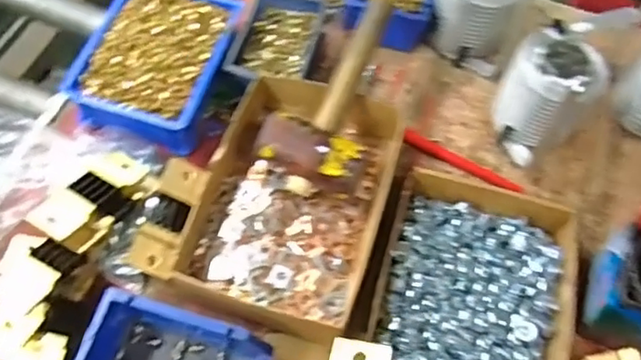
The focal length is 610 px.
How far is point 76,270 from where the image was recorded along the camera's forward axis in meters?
0.589

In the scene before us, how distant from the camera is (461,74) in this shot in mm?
789

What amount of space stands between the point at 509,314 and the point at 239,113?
0.352 meters

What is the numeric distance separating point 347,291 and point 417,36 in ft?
1.149

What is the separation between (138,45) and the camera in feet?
2.274

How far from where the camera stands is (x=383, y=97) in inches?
31.43

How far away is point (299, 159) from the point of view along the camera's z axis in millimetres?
642

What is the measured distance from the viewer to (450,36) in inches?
30.66

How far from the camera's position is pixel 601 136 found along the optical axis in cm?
74.5

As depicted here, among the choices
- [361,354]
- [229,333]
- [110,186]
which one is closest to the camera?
[361,354]

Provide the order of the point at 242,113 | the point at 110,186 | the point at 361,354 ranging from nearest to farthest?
1. the point at 361,354
2. the point at 110,186
3. the point at 242,113

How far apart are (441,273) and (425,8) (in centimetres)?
33.5

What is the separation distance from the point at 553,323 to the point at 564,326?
0.049 feet

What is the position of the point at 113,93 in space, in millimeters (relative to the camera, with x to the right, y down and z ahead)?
(-229, -95, 662)

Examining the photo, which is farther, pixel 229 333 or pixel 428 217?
pixel 428 217

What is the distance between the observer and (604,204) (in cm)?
72.4

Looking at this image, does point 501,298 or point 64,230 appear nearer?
point 64,230

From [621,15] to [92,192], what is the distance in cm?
62.8

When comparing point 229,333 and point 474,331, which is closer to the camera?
point 229,333

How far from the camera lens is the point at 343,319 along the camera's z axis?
608 millimetres

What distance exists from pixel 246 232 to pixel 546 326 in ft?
1.043

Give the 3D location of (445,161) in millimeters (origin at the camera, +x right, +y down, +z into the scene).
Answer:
(145, -22, 719)

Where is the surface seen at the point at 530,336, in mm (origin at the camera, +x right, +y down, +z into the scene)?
(206, 154, 606)
